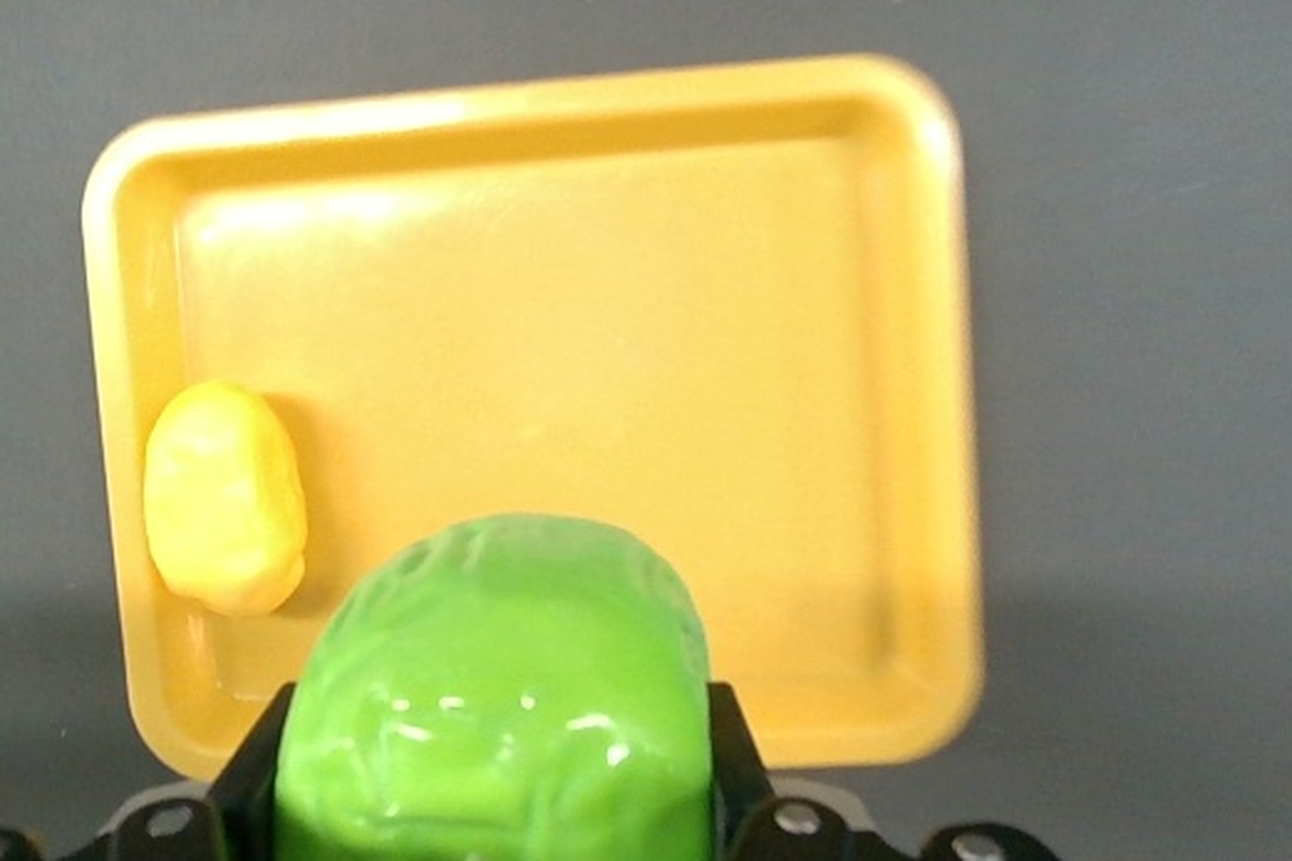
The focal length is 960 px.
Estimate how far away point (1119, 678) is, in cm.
38.3
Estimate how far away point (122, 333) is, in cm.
37.6
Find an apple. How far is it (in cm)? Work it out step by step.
Location: (497, 760)
Edge pixels: (278, 755), (710, 755)
Size in pixels = 710 − 278 = 432 px
True size ≈ 6.1 cm
Depth = focal length × true size / size in pixels = 960 × 6.1 / 432 = 13.6 cm
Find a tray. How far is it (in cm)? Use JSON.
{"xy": [844, 301], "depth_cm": 38.2}
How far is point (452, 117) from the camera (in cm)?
36.9
